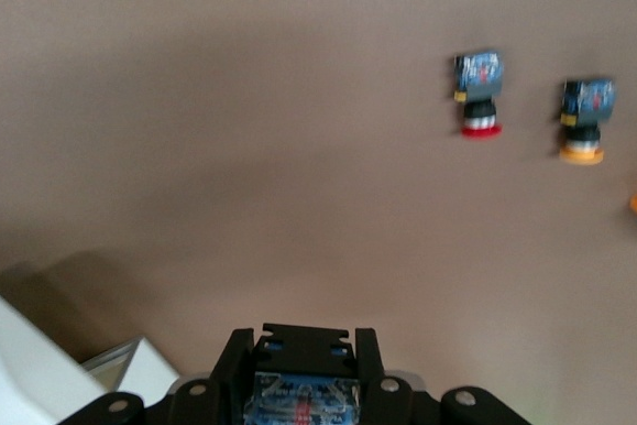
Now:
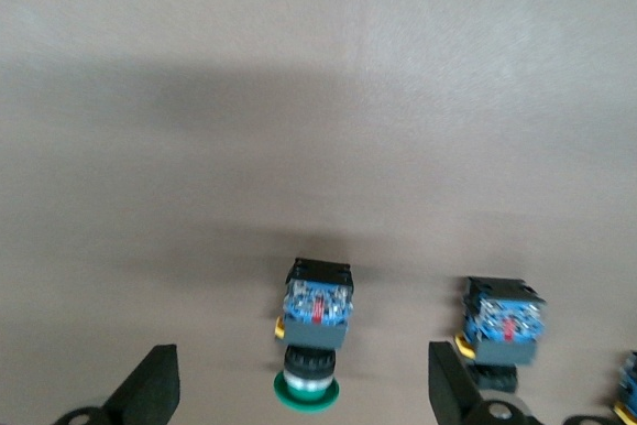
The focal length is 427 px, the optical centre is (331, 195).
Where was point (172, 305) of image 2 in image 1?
[279, 120]
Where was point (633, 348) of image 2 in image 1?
[565, 75]
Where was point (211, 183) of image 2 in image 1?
[288, 31]
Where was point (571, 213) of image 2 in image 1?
out of view
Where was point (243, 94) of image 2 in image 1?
out of view
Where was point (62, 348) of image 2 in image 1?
[218, 168]
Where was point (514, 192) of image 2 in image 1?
out of view
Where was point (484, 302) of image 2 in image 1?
[465, 58]
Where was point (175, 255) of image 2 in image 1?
[275, 86]
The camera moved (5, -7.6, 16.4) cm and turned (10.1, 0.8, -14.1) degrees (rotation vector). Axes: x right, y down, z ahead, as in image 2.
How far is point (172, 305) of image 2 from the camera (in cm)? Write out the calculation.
In image 1: (279, 120)
Lens distortion: small
With the camera's turn undone = (279, 120) rotated by (-10.1, -0.8, 14.1) degrees = (284, 184)
Shift in y = 184 - 305 = -121 px
Pixels from centre = 184 - 195 = -11 px
Depth = (focal length × move down - pixels from centre × move ahead) / shift = (427 × (-7.6) - (-11) × 16.4) / (-121) = (-3245.2 - (-180.4)) / (-121) = -3064.8 / (-121) = 25.3 cm
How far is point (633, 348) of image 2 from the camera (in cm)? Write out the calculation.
In image 1: (565, 75)
Lens distortion: small
With the camera's turn undone = (565, 75) rotated by (-10.1, -0.8, 14.1) degrees = (565, 210)
Shift in y = 210 - 348 = -138 px
Pixels from centre = 210 - 195 = 15 px
Depth = (focal length × move down - pixels from centre × move ahead) / shift = (427 × (-7.6) - 15 × 16.4) / (-138) = (-3245.2 - 246) / (-138) = -3491.2 / (-138) = 25.3 cm
